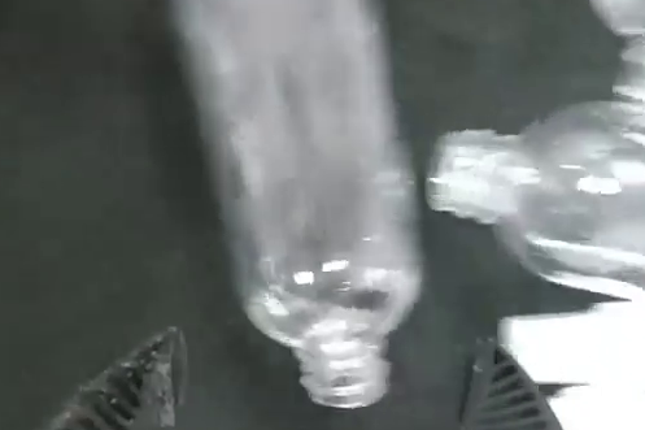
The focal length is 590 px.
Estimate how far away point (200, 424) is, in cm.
16.8
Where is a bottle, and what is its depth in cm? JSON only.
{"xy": [283, 44], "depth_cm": 13.8}
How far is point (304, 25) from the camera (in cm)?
13.7
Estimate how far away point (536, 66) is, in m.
0.15
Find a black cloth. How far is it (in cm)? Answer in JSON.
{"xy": [33, 229], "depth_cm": 15.4}
